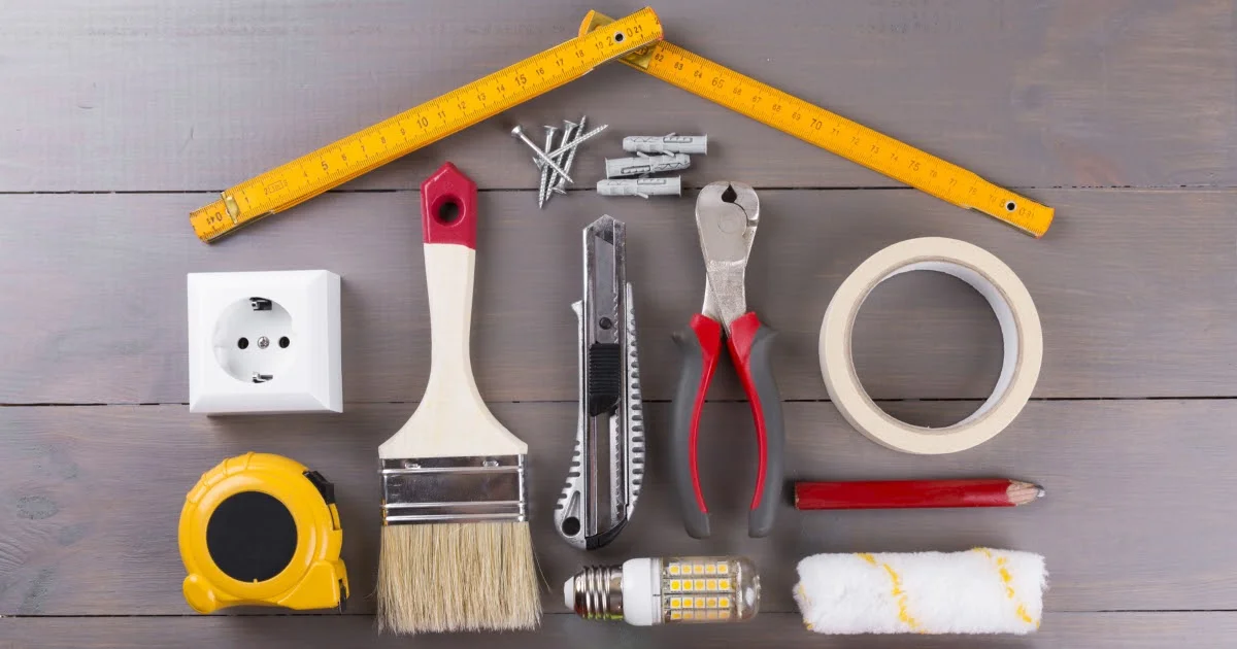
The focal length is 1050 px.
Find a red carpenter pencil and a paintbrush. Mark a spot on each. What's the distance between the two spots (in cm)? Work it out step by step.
Red carpenter pencil: pixel (913, 492), depth ~ 51.6 cm
Paintbrush: pixel (456, 463), depth ~ 50.3 cm
Gap across the image ~ 22.3 cm
Depth gap = 51.6 - 50.3 = 1.3 cm
Total distance = sqrt(gap across the image**2 + depth gap**2) = sqrt(22.3**2 + 1.3**2) = 22.3 cm
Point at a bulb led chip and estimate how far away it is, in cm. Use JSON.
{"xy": [667, 591], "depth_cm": 48.6}
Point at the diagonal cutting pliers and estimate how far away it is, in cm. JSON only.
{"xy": [744, 352], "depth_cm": 48.9}
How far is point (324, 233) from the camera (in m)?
0.53
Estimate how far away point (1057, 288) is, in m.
0.53
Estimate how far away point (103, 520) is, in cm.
52.7
